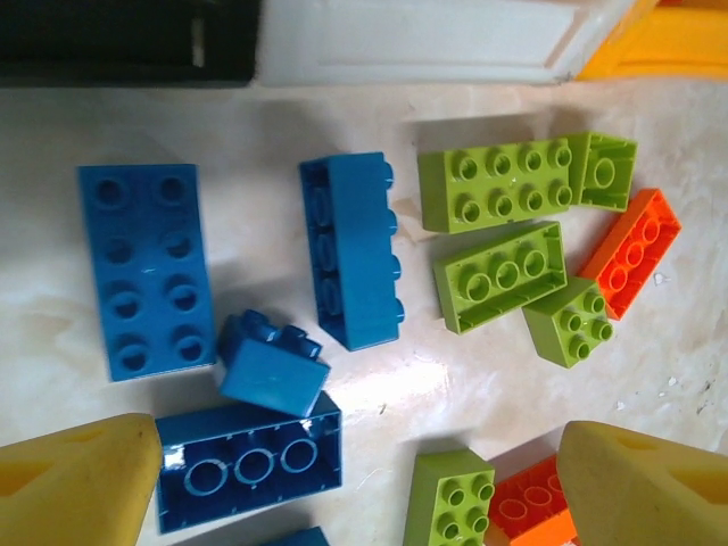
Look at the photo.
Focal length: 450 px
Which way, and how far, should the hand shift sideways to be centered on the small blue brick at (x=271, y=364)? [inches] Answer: 1.1 in to the left
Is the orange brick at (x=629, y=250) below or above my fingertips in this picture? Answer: above
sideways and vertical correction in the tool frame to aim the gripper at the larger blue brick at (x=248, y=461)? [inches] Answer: 1.5 in to the left; 2.2 in down
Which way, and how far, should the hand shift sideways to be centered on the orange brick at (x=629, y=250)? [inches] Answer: 5.4 in to the right
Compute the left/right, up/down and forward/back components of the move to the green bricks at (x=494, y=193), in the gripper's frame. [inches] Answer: 2.1 in to the right; 0.9 in up; 4.1 in forward
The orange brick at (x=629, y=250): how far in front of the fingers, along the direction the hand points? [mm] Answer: approx. 141 mm
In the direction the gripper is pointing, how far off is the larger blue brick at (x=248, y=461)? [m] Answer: approx. 0.043 m
